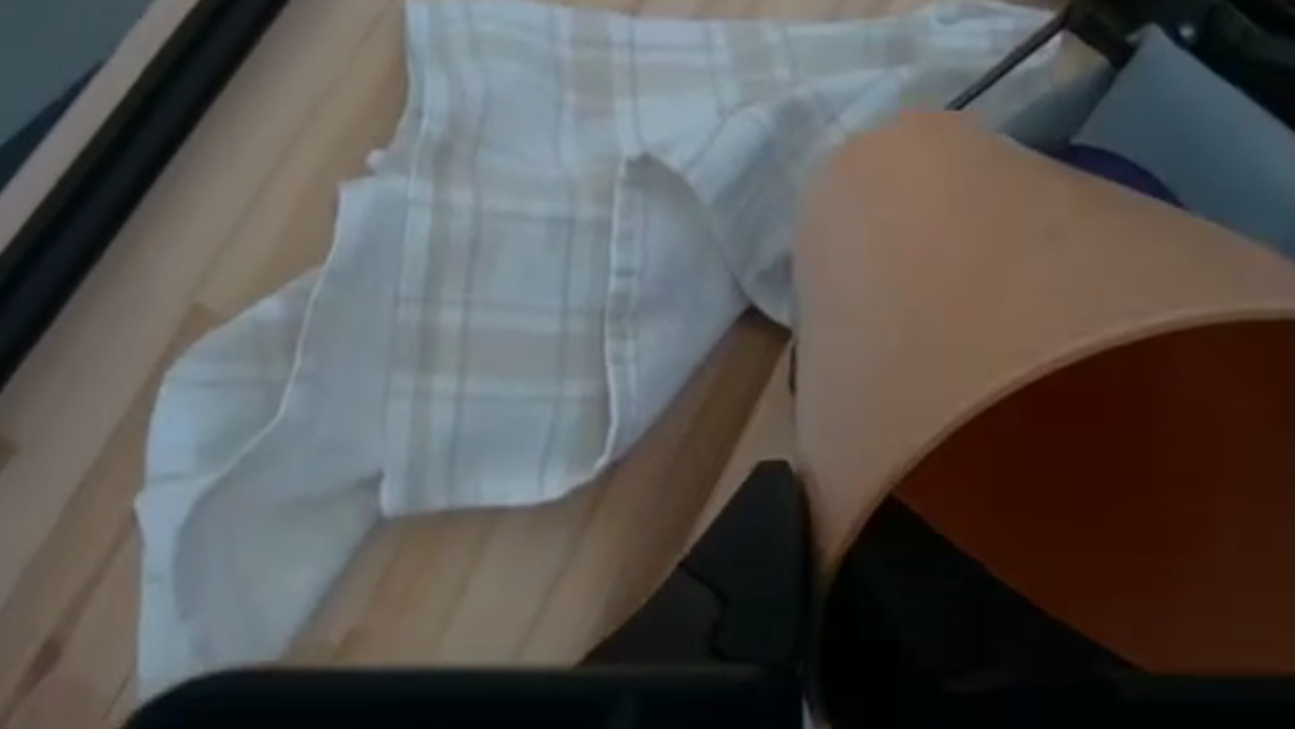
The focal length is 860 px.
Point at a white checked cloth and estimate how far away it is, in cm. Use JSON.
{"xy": [454, 369], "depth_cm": 33.3}
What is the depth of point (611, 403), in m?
0.356
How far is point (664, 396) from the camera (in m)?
0.378
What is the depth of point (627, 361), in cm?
36.2
